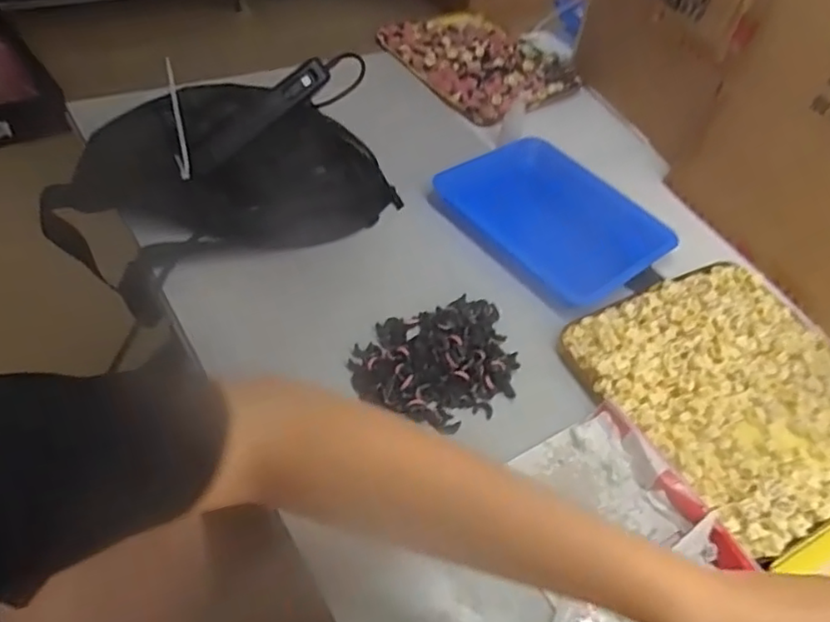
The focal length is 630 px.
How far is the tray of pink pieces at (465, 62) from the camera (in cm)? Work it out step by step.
Opposite edges: (386, 25), (544, 103)
Physical span ≈ 24.5 cm
Span in pixels = √((544 − 386)² + (103 − 25)²) = 176 px
Distance = focal length × physical span ÷ span in pixels = 630 × 24.5 ÷ 176 = 87.7 cm
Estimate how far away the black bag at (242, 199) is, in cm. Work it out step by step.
Opposite edges: (40, 220), (365, 71)
Physical span ≈ 33.7 cm
Span in pixels = √((365 − 40)² + (220 − 71)²) = 358 px
Distance = focal length × physical span ÷ span in pixels = 630 × 33.7 ÷ 358 = 59.3 cm
